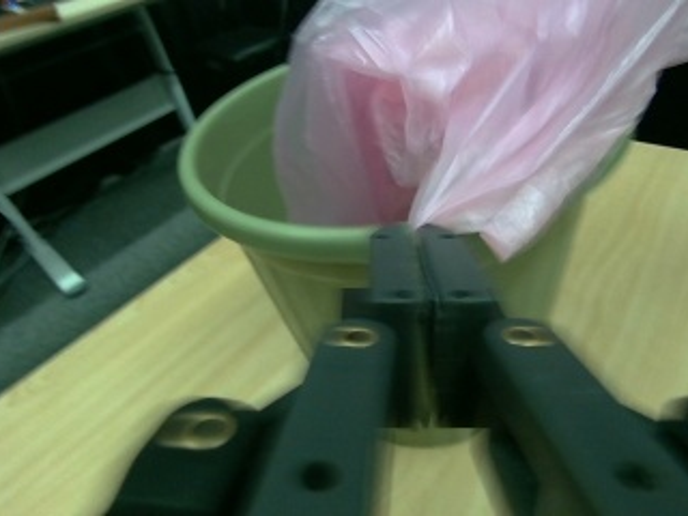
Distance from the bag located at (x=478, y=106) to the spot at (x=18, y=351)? 1.67 meters
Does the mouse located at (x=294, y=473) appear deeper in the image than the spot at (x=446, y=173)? I don't see a mouse.
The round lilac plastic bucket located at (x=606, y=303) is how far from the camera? I can't tell, because I don't see any round lilac plastic bucket.
